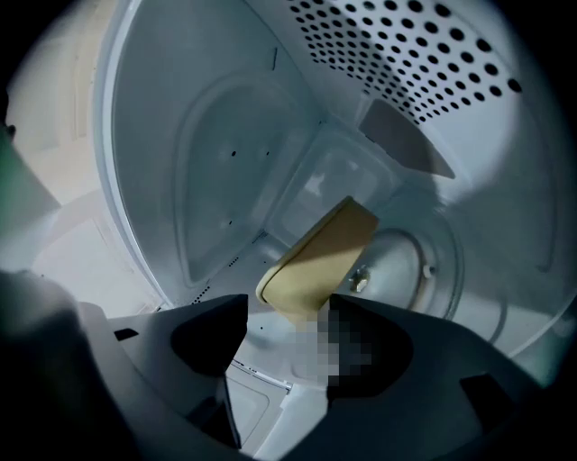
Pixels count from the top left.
[request] Pick the nearer of the point at (288, 342) and the white microwave seen at (170, 170).
[reply] It looks like the white microwave seen at (170, 170) is nearer.
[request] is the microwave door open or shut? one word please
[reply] open
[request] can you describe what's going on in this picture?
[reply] a dark two-fingered gripper is reaching into the white interior of a microwave with a tan, tub-like container between its fingers. there's a round clear plate on the floor of the cavity and a patch of dark vent holes on one wall. the view is fisheye, with dark corners and a small pixelated patch near the gripper.
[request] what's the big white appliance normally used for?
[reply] heating up food
